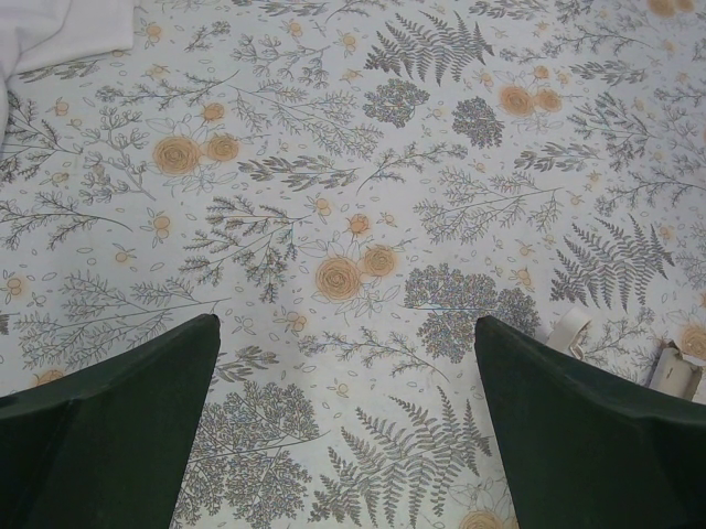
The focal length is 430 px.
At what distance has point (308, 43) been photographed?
0.443 metres

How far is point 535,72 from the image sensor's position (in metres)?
0.488

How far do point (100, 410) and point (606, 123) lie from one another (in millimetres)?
559

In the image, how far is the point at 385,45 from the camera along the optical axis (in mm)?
460

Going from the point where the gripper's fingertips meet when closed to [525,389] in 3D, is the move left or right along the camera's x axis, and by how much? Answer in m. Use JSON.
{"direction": "right", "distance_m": 0.046}

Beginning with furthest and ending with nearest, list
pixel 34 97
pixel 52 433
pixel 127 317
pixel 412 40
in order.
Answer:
1. pixel 412 40
2. pixel 34 97
3. pixel 127 317
4. pixel 52 433

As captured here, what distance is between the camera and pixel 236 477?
31.8 centimetres

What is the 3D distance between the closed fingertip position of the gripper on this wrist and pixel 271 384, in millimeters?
215

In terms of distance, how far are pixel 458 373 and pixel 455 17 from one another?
401 mm

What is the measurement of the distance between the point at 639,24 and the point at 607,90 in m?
0.131

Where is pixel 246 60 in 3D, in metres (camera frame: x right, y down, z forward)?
(-0.108, -0.209, 0.424)

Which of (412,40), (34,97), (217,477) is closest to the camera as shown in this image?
(217,477)

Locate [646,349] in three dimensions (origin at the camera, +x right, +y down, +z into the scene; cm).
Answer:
(28.2, 7.7, 41.1)

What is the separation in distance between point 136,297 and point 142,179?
10.5cm

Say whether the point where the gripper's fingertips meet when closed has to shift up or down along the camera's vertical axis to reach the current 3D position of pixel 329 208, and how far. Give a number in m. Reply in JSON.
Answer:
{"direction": "up", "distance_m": 0.075}

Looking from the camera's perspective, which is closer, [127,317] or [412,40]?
[127,317]

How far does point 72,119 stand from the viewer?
374mm

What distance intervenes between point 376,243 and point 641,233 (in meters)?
0.290

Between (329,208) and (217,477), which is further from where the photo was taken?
(329,208)

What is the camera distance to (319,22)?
0.453 metres

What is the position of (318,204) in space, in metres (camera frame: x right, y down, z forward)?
(-0.034, -0.060, 0.393)

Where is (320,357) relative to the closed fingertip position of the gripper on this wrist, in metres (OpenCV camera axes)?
(-0.025, 0.053, 0.205)

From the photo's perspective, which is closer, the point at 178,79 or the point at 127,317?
the point at 127,317

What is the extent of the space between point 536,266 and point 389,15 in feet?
1.039

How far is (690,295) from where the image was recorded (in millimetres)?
437

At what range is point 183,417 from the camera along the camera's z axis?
0.119 meters

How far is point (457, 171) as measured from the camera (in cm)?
43.0
